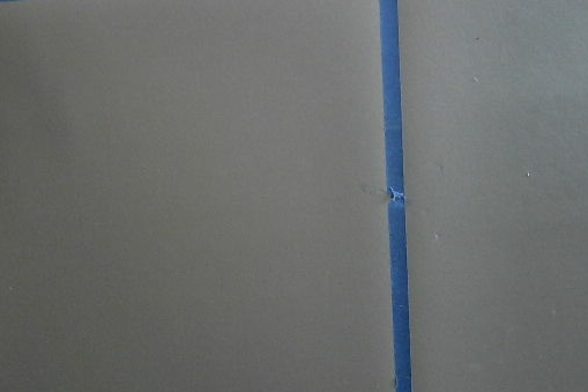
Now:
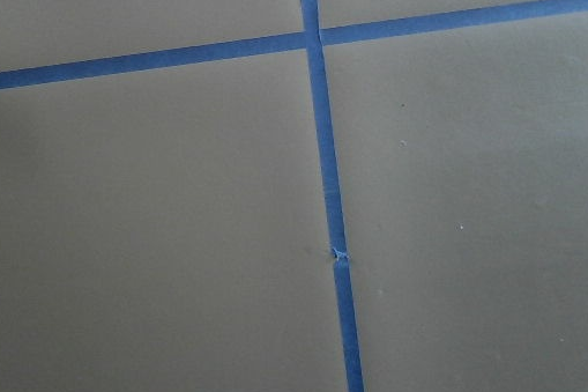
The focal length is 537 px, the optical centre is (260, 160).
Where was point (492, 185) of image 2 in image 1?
[566, 131]
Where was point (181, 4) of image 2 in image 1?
out of view
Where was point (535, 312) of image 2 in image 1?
out of view
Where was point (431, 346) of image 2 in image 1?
[484, 296]
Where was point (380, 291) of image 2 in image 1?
[436, 236]
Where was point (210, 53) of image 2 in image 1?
out of view
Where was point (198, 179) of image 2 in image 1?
[252, 106]
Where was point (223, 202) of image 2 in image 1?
[277, 132]
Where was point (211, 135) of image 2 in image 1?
[270, 60]
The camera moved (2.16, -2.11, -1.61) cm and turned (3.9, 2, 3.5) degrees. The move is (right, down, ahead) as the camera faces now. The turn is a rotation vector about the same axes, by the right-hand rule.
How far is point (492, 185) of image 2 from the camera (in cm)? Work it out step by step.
In image 1: (566, 131)
Lens distortion: small
Without the rotation = (566, 131) rotated by (-3.9, -2, -3.5) degrees = (540, 150)
Shift in x = 540 - 492 = 48 px
Pixels from centre = 540 - 260 = 280 px
Depth = (focal length * move right - pixels from centre * move ahead) / shift = (537 * 2.16 - 280 * (-1.61)) / 48 = (1159.92 - (-450.8)) / 48 = 1610.72 / 48 = 33.6 cm
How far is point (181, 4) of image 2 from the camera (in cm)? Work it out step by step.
In image 1: out of view, so can't triangulate
Depth by eye: about 32.2 cm
